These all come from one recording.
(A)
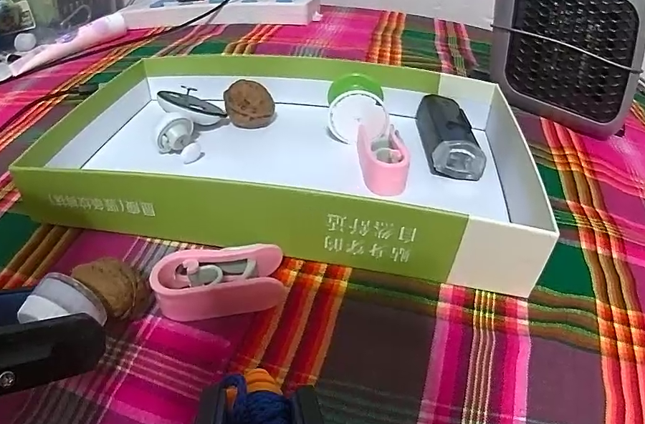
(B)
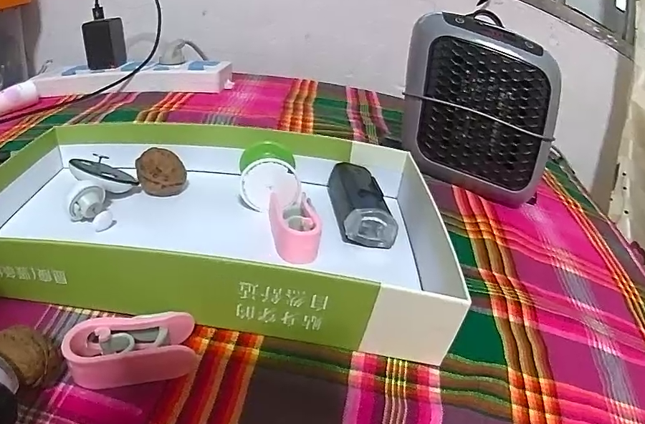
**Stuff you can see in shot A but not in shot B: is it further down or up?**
Down.

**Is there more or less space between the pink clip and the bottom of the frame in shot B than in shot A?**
Less.

